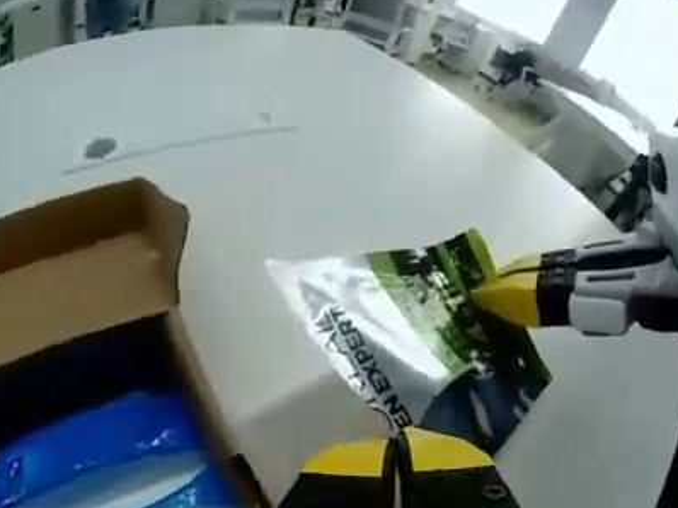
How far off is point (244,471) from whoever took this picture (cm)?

9.9 centimeters

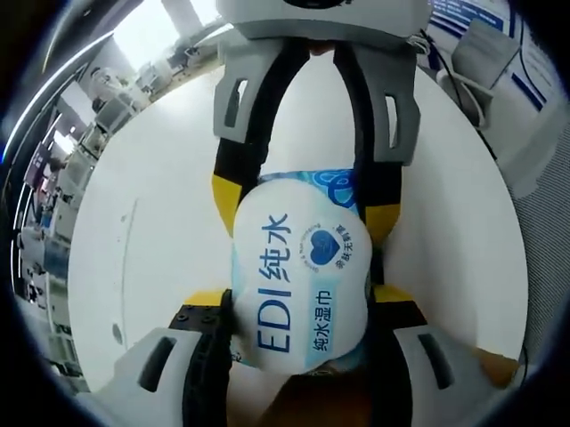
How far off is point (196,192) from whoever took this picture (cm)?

21.3 centimeters

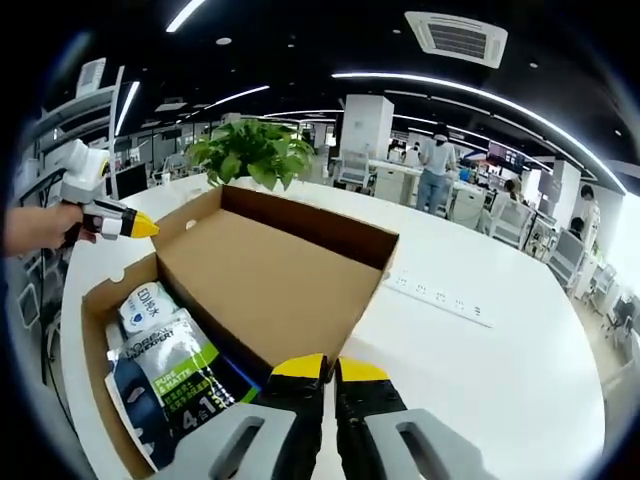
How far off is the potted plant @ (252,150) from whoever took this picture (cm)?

48.2 centimeters

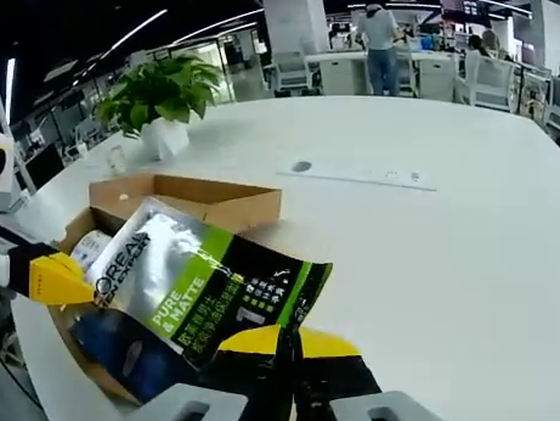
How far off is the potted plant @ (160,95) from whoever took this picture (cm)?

58.2 centimeters

